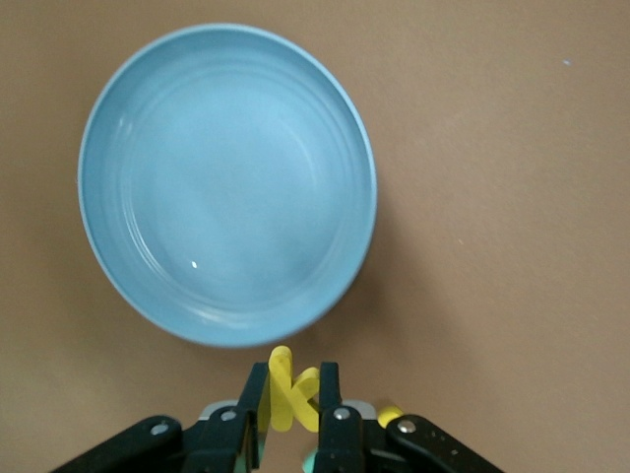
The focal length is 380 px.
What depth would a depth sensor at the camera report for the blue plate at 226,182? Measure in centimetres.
25.7 centimetres

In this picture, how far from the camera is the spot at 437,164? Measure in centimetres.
23.5 centimetres

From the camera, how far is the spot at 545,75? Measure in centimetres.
21.8 centimetres

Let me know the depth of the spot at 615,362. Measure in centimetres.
23.3 centimetres

